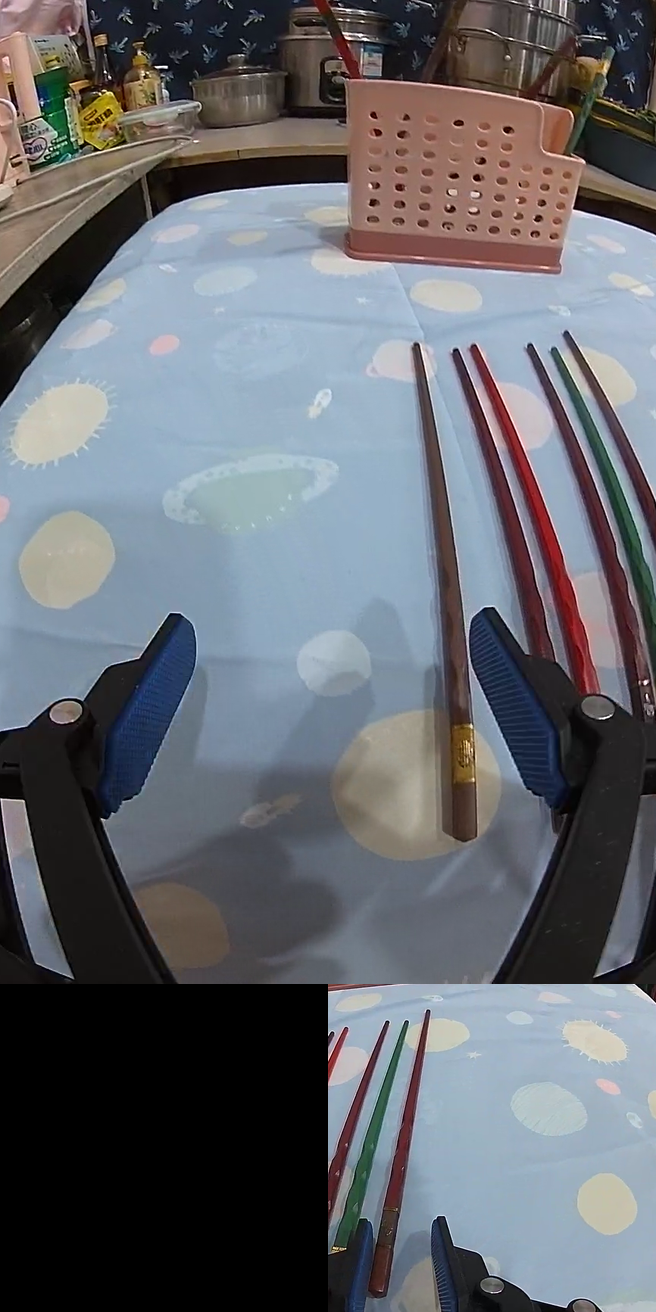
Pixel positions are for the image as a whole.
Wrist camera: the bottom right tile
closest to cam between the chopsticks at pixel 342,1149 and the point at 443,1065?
The chopsticks at pixel 342,1149.

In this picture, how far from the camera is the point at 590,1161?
It's roughly 16.4 centimetres from the lens.

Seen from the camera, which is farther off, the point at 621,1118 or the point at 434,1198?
The point at 621,1118, it's more distant.

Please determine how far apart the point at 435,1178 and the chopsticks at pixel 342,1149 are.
~5.4 centimetres

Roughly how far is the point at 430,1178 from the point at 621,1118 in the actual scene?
12.8 centimetres

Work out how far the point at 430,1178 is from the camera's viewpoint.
Roughly 14.7 centimetres from the viewpoint.

